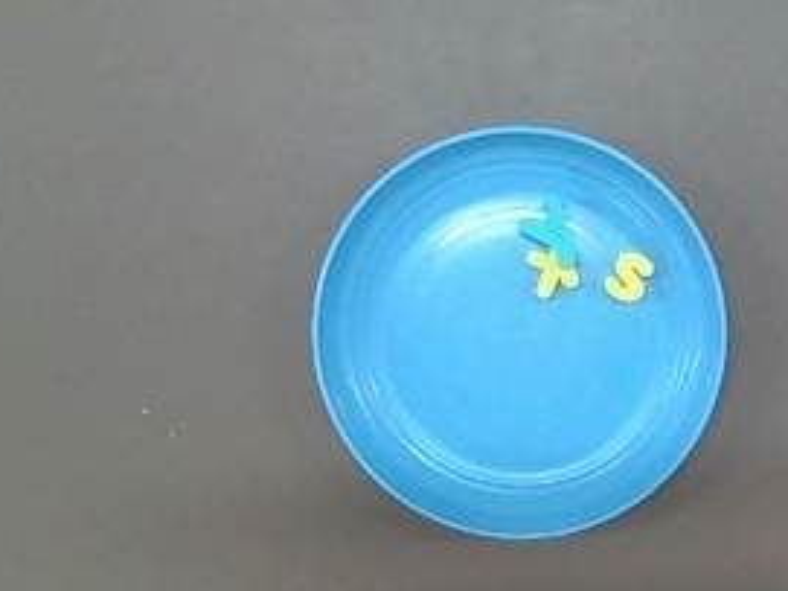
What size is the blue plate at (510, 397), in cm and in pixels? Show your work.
Physical size ≈ 19.5 cm
Opposite edges: (315, 333), (725, 333)
Size in the image = 725 − 315 = 410 px
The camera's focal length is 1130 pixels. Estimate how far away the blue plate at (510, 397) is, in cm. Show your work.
Distance from the camera = focal length × physical size / size in the image = 1130 × 19.5 / 410 = 53.7 cm
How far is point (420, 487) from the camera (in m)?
0.56
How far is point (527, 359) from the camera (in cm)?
55.5
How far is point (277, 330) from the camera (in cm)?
56.6
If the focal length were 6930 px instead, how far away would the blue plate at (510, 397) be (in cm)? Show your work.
Distance from the camera = focal length × physical size / size in the image = 6930 × 19.5 / 410 = 329.6 cm
